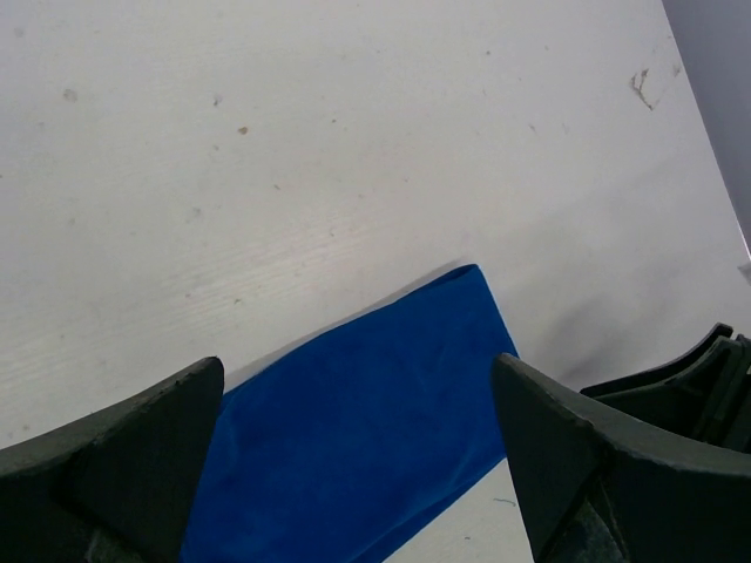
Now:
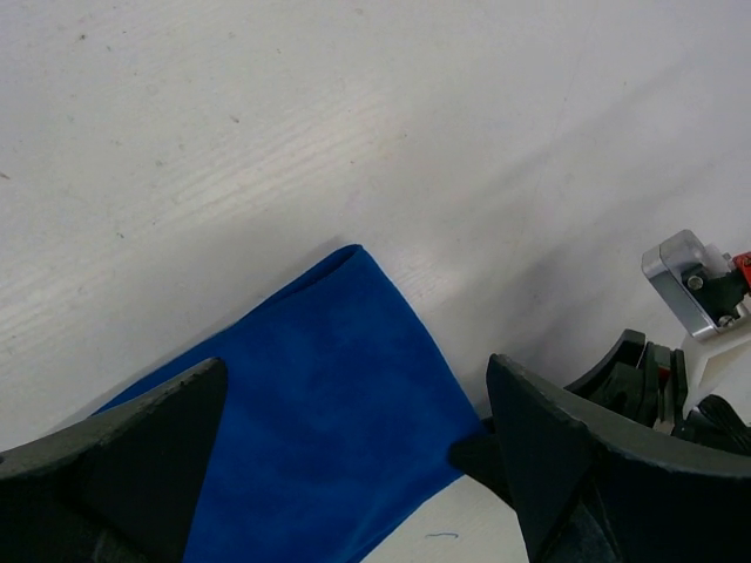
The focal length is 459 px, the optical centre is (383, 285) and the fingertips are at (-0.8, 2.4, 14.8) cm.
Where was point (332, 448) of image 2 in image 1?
[444, 403]
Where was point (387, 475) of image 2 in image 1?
[476, 433]
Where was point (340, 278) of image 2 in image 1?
[462, 283]
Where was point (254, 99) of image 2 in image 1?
[417, 168]
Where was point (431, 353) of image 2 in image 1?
[509, 346]
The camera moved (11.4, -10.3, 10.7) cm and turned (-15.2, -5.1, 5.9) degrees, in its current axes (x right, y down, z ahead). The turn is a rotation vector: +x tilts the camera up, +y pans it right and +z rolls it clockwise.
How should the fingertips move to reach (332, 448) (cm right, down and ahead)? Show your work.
In image 1: (444, 403)
Lens distortion: small
With the camera's turn undone = (444, 403) rotated by (15.2, 5.1, -5.9) degrees = (489, 271)
Shift in y = 271 - 448 = -177 px
Pixels from centre = 271 - 285 = -14 px
Depth = (focal length * move down - pixels from centre * move ahead) / shift = (459 * (-10.3) - (-14) * 10.7) / (-177) = (-4727.7 - (-149.8)) / (-177) = -4577.9 / (-177) = 25.9 cm
Right of the camera = (x - centre x) * depth / focal length = (332 - 383) * 25.9 / 459 = -2.9 cm
Down from the camera = (y - centre y) * depth / focal length = (448 - 285) * 25.9 / 459 = 9.2 cm
From the fingertips = (right, down, depth) - fingertips = (-2.9, 9.2, 25.9) - (-0.8, 2.4, 14.8) = (-2.1, 6.8, 11.1) cm
Between the fingers? no
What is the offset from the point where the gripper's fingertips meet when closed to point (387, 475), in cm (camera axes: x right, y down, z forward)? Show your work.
In image 1: (476, 433)
Lens distortion: small
With the camera's turn undone = (476, 433) rotated by (15.2, 5.1, -5.9) degrees = (523, 296)
Shift in y = 296 - 475 = -179 px
Pixels from centre = 296 - 285 = 11 px
Depth = (focal length * move down - pixels from centre * move ahead) / shift = (459 * (-10.3) - 11 * 10.7) / (-179) = (-4727.7 - 117.7) / (-179) = -4845.4 / (-179) = 27.1 cm
Right of the camera = (x - centre x) * depth / focal length = (387 - 383) * 27.1 / 459 = 0.2 cm
Down from the camera = (y - centre y) * depth / focal length = (475 - 285) * 27.1 / 459 = 11.2 cm
From the fingertips = (right, down, depth) - fingertips = (0.2, 11.2, 27.1) - (-0.8, 2.4, 14.8) = (1.0, 8.8, 12.3) cm
Between the fingers? no
